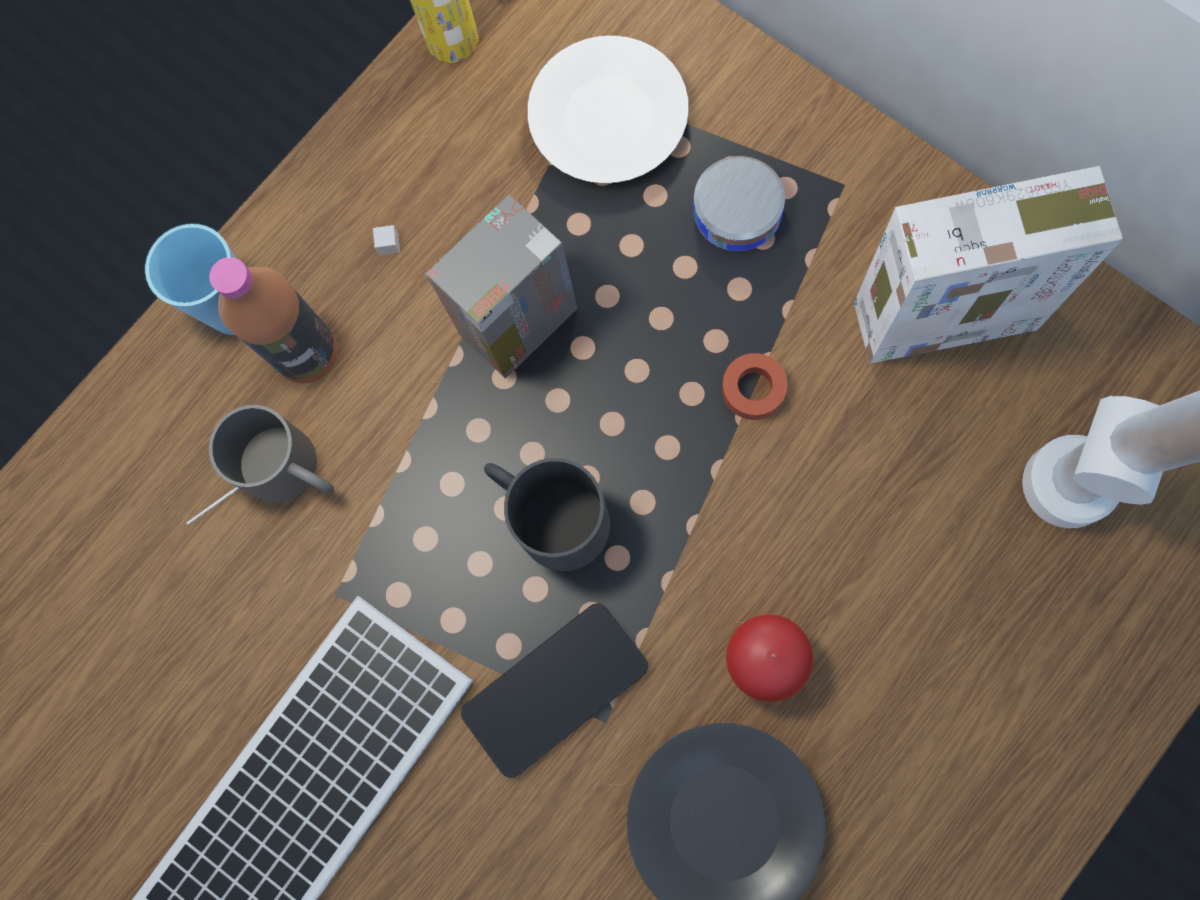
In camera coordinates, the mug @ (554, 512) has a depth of 1.081 m.
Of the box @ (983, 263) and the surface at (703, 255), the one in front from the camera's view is the box @ (983, 263).
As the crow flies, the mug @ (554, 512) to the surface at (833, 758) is 0.327 m.
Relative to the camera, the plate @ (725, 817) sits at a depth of 1.013 m.
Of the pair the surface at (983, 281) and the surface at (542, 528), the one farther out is the surface at (542, 528).
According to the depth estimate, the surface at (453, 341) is 1.128 m from the camera.
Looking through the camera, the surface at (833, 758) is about 1.023 m away.
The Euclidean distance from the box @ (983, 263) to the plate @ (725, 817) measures 0.506 m.
